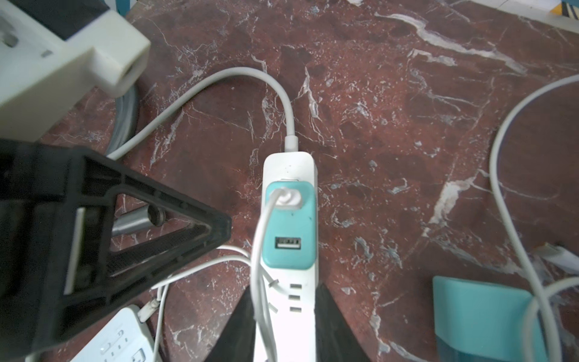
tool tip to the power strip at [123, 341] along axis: 3 cm
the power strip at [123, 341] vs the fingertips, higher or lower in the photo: lower
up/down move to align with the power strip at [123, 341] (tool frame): down 11 cm
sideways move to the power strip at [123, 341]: left 14 cm
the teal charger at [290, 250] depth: 10 cm
